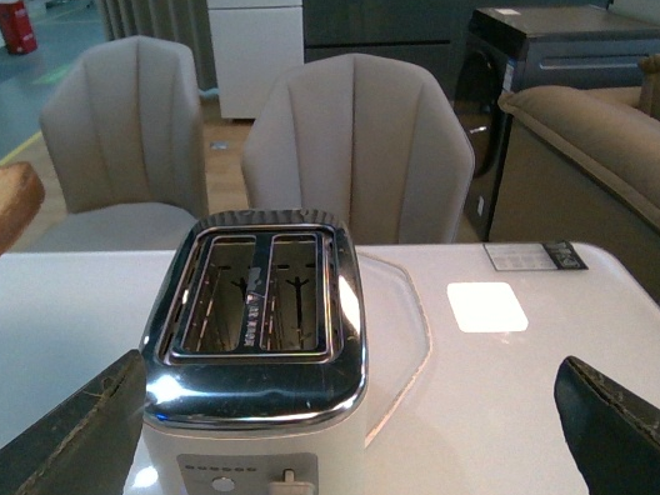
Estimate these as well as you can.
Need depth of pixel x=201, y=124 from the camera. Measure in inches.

Close to 53.6 inches.

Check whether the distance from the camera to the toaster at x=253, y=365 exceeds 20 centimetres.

yes

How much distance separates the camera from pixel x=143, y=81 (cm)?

Around 134.6 centimetres.

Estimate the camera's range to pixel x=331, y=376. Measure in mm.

295 millimetres or so.

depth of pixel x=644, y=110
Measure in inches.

Somewhere near 62.0 inches.

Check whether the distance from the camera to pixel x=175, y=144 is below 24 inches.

no

